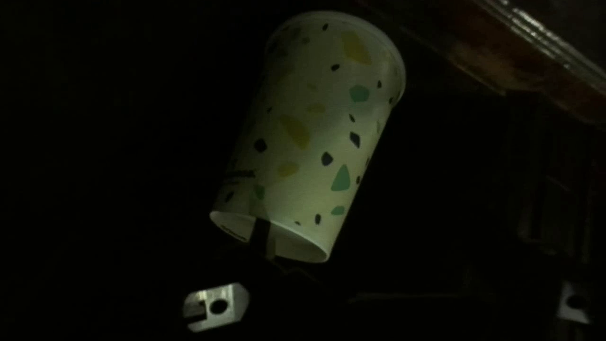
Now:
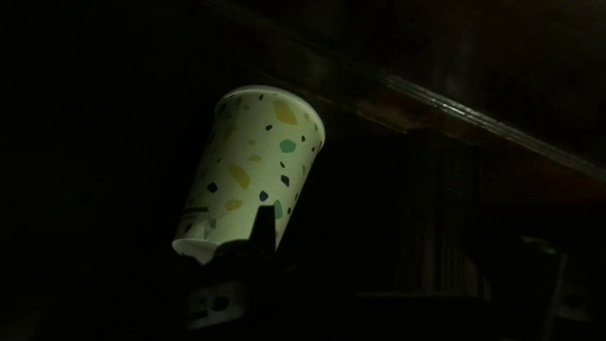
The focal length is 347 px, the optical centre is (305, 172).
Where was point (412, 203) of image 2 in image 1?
[502, 192]
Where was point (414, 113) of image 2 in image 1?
[528, 71]
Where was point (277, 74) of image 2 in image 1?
out of view
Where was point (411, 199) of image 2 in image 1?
[501, 186]
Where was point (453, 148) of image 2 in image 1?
[565, 124]
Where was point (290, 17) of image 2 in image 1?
out of view
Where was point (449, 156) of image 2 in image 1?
[558, 136]
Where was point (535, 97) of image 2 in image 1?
out of view
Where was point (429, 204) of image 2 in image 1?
[526, 198]
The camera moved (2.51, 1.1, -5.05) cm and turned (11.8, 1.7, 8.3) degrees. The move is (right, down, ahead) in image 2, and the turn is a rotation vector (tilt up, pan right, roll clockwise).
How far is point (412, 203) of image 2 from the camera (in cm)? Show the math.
Match in image 1: (502, 192)
Lens distortion: small
Without the rotation = (502, 192) rotated by (-11.8, -1.7, -8.3) degrees = (499, 236)
Parallax in x = 499 - 412 = 87 px
Pixels from centre = 499 - 305 = 194 px
Depth = (focal length × move right - pixels from centre × move ahead) / parallax = (347 × 2.51 - 194 × (-5.05)) / 87 = (870.97 - (-979.7)) / 87 = 1850.67 / 87 = 21.3 cm
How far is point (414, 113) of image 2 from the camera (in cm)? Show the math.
Match in image 1: (528, 71)
Lens distortion: small
Without the rotation = (528, 71) rotated by (-11.8, -1.7, -8.3) degrees = (493, 118)
Parallax in x = 493 - 414 = 79 px
Pixels from centre = 493 - 305 = 188 px
Depth = (focal length × move right - pixels from centre × move ahead) / parallax = (347 × 2.51 - 188 × (-5.05)) / 79 = (870.97 - (-949.4)) / 79 = 1820.37 / 79 = 23.0 cm
